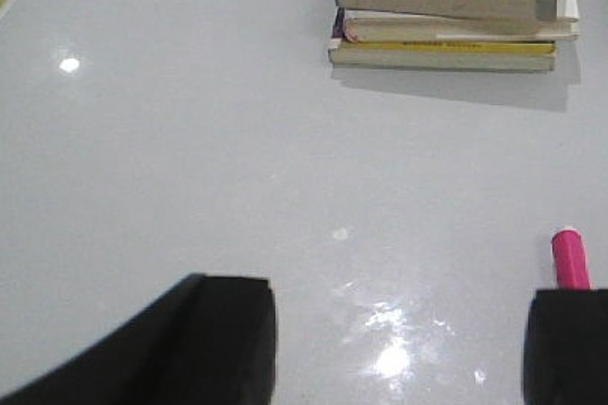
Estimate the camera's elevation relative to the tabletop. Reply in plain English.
The camera is at 12.6in.
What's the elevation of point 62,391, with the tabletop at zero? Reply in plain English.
Its height is 9.7in.
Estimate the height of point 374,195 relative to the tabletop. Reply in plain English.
It's 0.0in up.
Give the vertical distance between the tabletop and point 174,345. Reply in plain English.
It's 9.2in up.
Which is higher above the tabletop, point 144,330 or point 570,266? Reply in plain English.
Point 144,330 is higher.
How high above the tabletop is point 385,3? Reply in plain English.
Its height is 1.8in.
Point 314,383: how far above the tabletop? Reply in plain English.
Its height is 0.0in.
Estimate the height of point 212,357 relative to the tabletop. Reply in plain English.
Its height is 9.2in.
